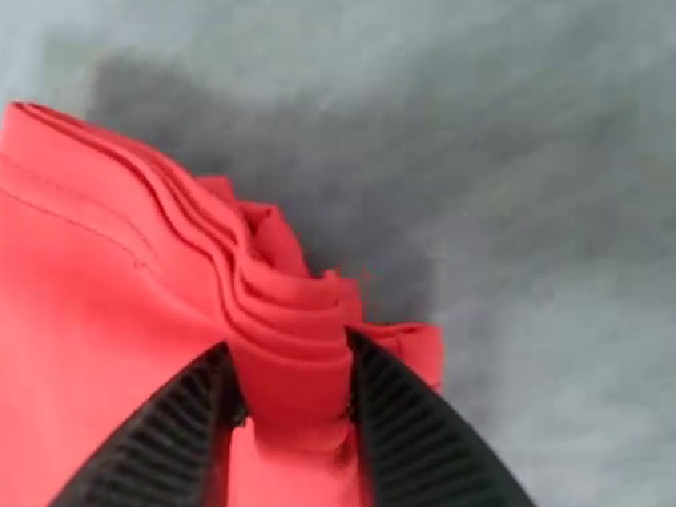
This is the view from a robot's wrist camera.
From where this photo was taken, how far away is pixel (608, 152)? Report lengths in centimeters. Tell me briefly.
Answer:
In this image, the depth of pixel (608, 152) is roughly 12.2 cm.
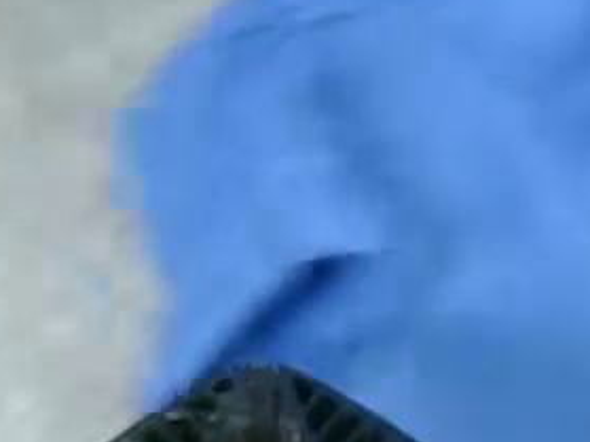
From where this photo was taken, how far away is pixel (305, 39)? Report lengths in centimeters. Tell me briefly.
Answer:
In this image, the depth of pixel (305, 39) is roughly 16.3 cm.
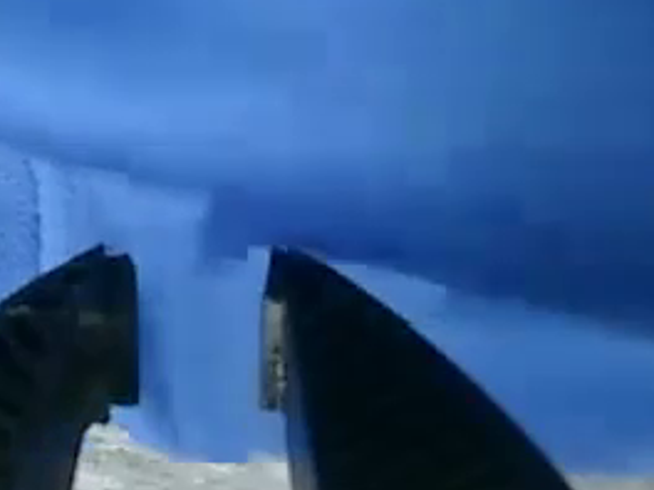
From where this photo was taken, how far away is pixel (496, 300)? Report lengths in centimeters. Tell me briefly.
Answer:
In this image, the depth of pixel (496, 300) is roughly 15.2 cm.
